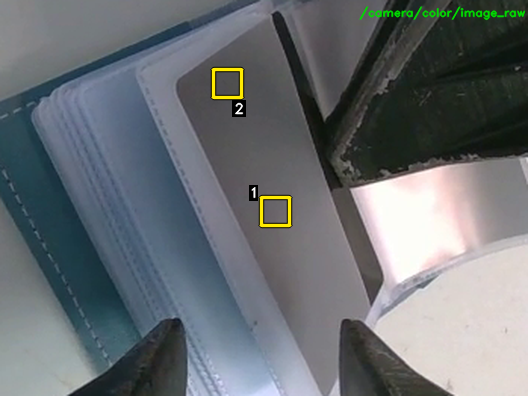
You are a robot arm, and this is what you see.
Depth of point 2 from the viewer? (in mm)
154 millimetres

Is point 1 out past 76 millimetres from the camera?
yes

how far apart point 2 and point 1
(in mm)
32 millimetres

